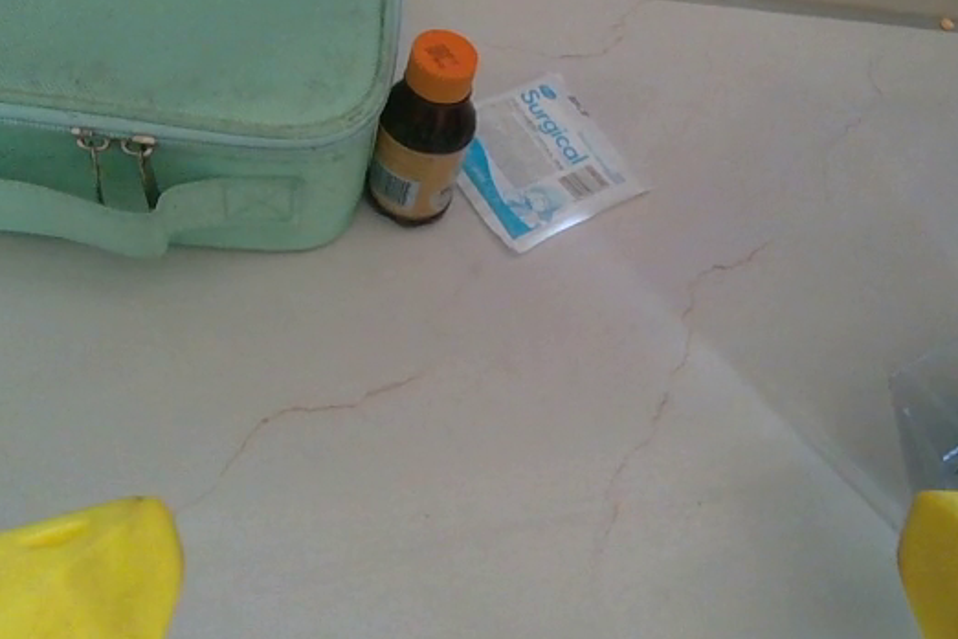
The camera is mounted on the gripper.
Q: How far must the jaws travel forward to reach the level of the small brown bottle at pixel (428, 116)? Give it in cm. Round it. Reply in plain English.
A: Only counting the approach direction, the small brown bottle at pixel (428, 116) is forward of the fingertip plane by 24 cm.
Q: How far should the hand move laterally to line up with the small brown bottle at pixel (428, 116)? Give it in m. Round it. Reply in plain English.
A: The horizontal offset in the image from the tool tip to the small brown bottle at pixel (428, 116) is 0.05 m left.
